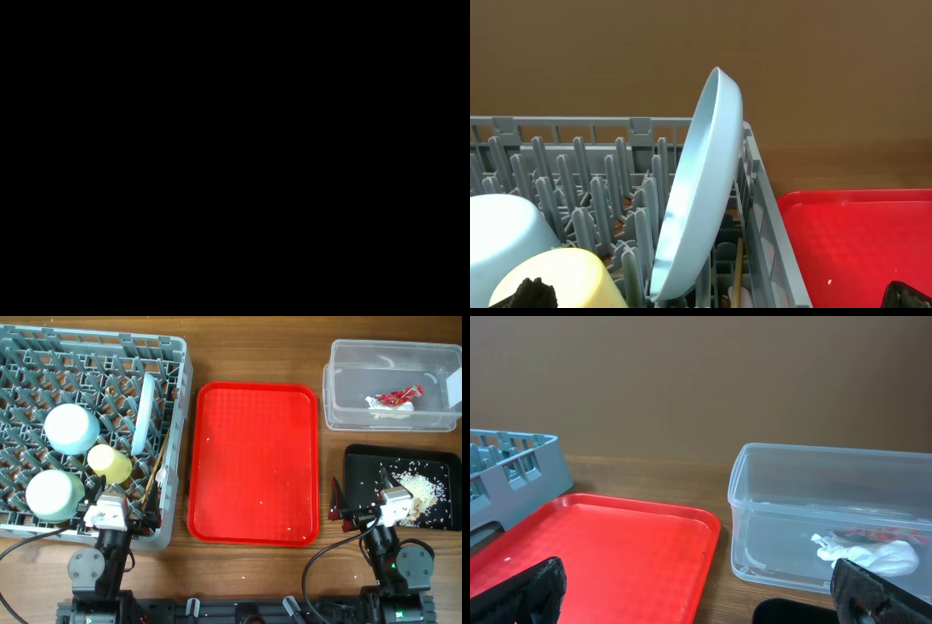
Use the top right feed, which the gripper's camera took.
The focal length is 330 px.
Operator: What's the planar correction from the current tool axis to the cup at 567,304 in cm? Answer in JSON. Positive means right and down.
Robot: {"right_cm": -7.2, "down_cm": 4.9}
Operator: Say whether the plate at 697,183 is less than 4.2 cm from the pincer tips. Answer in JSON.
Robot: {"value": false}
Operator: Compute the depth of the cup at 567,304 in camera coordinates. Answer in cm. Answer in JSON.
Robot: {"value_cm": 15.7}
